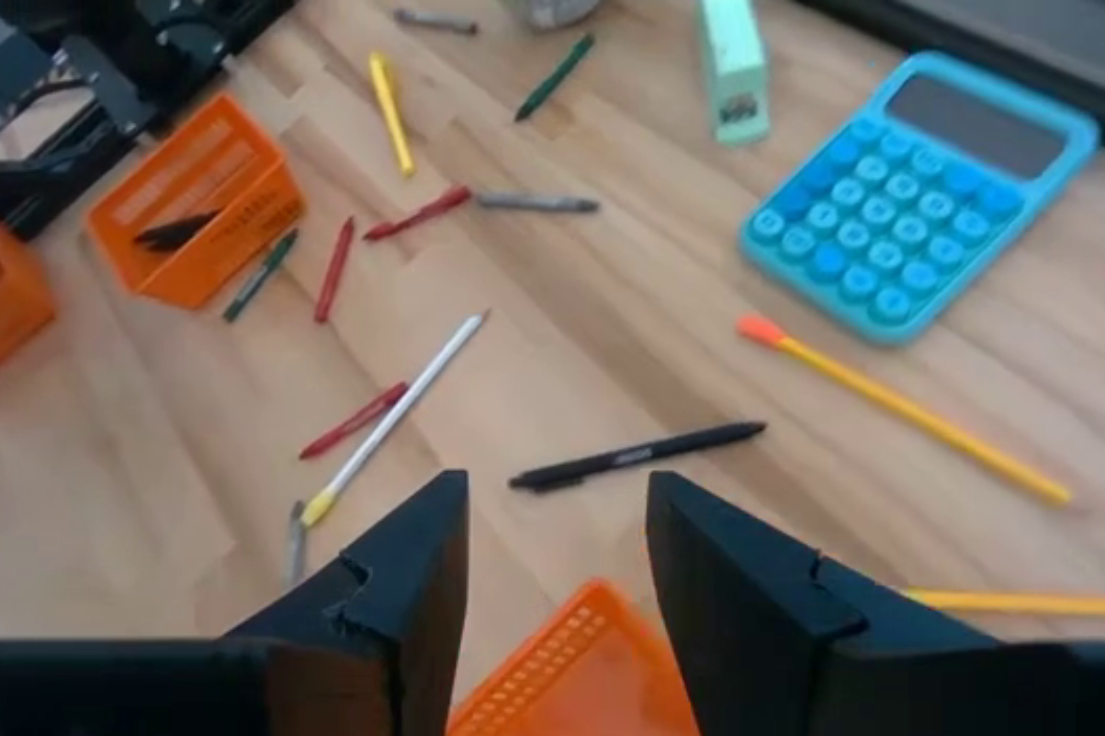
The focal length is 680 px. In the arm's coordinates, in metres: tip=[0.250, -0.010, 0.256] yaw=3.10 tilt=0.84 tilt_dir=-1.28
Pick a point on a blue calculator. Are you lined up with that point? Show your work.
Blue calculator: at (959, 149)
Where the gripper would land if it went straight down: (701, 624)
Gap right in the picture ≈ 0.166 m
Gap up in the picture ≈ 0.240 m
Picture right, in the arm's axes = (cos(yaw), sin(yaw)) = (cos(3.10), sin(3.10)) = (-0.999, 0.042)
Picture up, in the arm's axes = (-sin(yaw), cos(yaw)) = (-0.042, -0.999)
Move = gap right · picture right + gap up · picture up = 0.166 · (-0.999, 0.042) + 0.240 · (-0.042, -0.999) = (-0.176, -0.233) m
New position = tip + move = (0.250, -0.010) + (-0.176, -0.233) = (0.074, -0.243) m
Length of the move = √((-0.176)² + (-0.233)²) = 0.292 m
Lined up (within 0.02 m)? 0.292 ≥ 0.02, so no
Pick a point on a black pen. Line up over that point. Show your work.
Black pen: at (564, 473)
Where the gripper would land if it went straight down: (701, 624)
Gap right in the picture ≈ -0.066 m
Gap up in the picture ≈ 0.082 m
Picture right, in the arm's axes = (cos(yaw), sin(yaw)) = (cos(3.10), sin(3.10)) = (-0.999, 0.042)
Picture up, in the arm's axes = (-sin(yaw), cos(yaw)) = (-0.042, -0.999)
Move = gap right · picture right + gap up · picture up = -0.066 · (-0.999, 0.042) + 0.082 · (-0.042, -0.999) = (0.062, -0.085) m
New position = tip + move = (0.250, -0.010) + (0.062, -0.085) = (0.312, -0.095) m
Length of the move = √(0.062² + (-0.085)²) = 0.105 m
Already lined up (within 0.02 m)? 0.105 ≥ 0.02, so no
